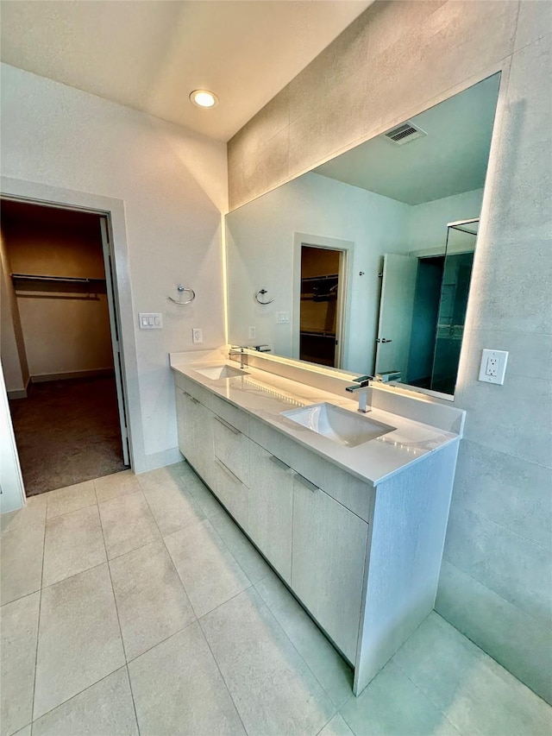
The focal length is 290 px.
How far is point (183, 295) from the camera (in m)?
2.275
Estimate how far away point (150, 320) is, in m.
2.173
